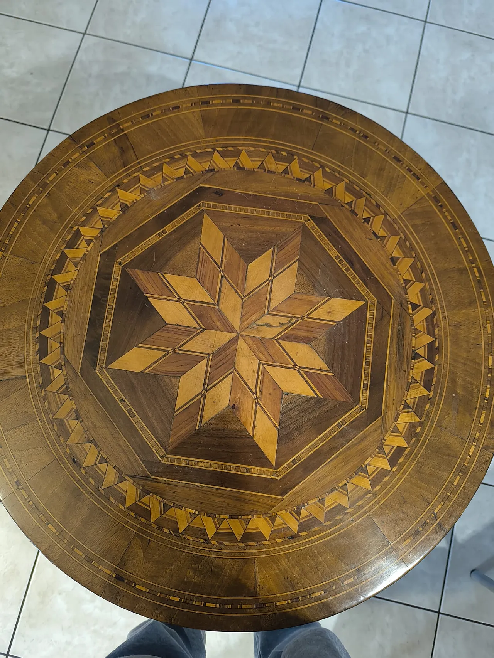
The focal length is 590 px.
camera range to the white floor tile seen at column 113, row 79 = 166.4 cm
